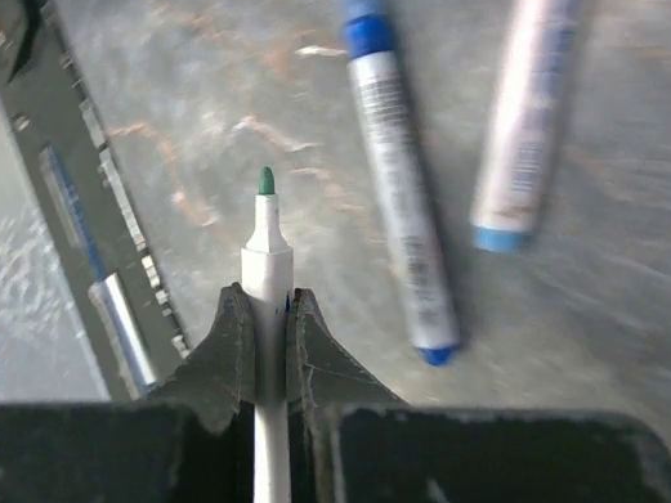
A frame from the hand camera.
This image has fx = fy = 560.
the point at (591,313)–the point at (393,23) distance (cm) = 10
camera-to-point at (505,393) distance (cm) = 17
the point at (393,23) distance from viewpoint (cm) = 16
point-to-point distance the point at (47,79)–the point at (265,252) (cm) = 28
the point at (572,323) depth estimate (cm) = 15
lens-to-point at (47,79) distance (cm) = 33
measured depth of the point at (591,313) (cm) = 14
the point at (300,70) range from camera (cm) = 19
